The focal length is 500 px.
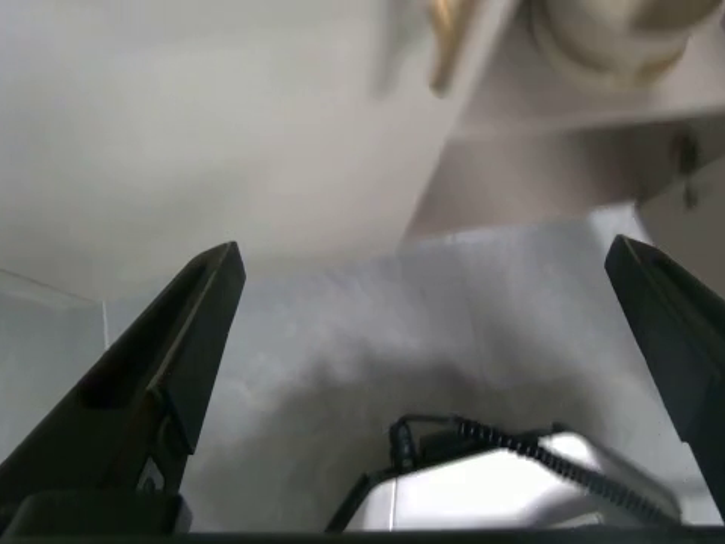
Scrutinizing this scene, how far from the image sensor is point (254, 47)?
0.748 ft

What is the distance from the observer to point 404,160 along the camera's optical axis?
393mm

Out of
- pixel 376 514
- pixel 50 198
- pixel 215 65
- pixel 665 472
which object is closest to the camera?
pixel 215 65

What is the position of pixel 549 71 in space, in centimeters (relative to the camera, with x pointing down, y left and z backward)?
(-16.4, -15.3, -39.8)

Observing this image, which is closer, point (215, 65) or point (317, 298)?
point (215, 65)

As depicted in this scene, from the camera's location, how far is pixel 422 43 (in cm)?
25.4

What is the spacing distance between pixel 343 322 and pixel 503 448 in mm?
317

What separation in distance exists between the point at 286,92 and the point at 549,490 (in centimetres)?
45.3

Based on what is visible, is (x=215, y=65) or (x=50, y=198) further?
(x=50, y=198)

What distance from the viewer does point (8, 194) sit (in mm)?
312

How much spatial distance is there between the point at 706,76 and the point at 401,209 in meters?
0.30

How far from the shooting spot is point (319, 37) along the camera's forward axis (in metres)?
0.23

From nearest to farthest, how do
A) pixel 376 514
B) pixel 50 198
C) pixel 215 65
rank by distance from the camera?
pixel 215 65
pixel 50 198
pixel 376 514

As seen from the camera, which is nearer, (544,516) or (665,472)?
(544,516)

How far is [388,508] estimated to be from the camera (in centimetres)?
48.4

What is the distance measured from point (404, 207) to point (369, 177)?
111mm

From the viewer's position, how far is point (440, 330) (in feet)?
2.47

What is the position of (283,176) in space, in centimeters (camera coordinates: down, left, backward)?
(-7.0, 5.8, -36.9)

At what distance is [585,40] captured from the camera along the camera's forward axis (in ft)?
1.21

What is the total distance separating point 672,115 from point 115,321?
72.0cm

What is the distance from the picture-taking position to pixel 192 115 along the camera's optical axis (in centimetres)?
27.1

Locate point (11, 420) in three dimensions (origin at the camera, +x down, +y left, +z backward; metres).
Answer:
(0.149, 0.349, -0.508)

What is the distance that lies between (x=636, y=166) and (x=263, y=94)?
605 mm
